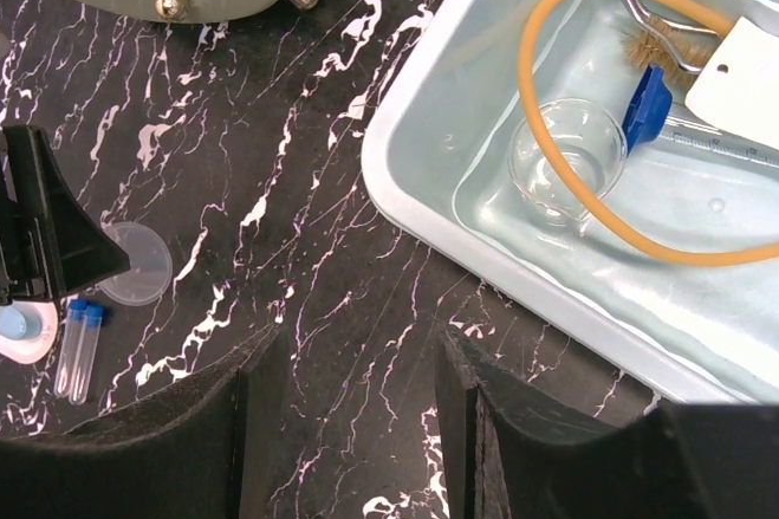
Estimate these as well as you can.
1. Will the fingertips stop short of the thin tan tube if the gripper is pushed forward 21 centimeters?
No.
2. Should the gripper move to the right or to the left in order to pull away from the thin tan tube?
Left.
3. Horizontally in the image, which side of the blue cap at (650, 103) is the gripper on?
Left.
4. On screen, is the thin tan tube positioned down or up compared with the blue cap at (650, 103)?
Down.
